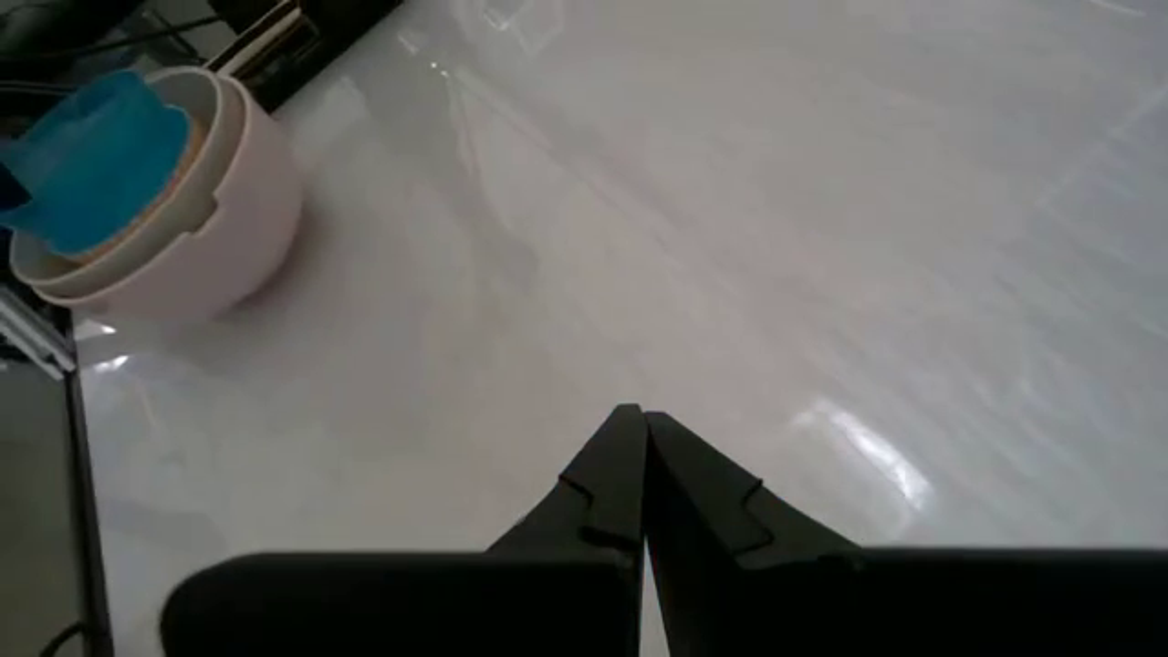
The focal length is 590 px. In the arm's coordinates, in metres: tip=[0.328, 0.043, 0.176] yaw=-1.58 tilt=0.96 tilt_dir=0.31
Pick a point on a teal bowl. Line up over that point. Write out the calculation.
Teal bowl: at (92, 146)
Where the gripper would land: (780, 567)
Gap right in the image ≈ -0.338 m
Gap up in the image ≈ 0.232 m
Image right, in the arm's axes = (cos(yaw), sin(yaw)) = (cos(-1.58), sin(-1.58)) = (-0.009, -1.000)
Image up, in the arm's axes = (-sin(yaw), cos(yaw)) = (1.000, -0.009)
Move = gap right · image right + gap up · image up = -0.338 · (-0.009, -1.000) + 0.232 · (1.000, -0.009) = (0.235, 0.336) m
Goal = tip + move = (0.328, 0.043) + (0.235, 0.336) = (0.563, 0.379) m
Distance to move = √(0.235² + 0.336²) = 0.410 m
Lined up before the move (within 0.02 m)? 0.410 ≥ 0.02, so no
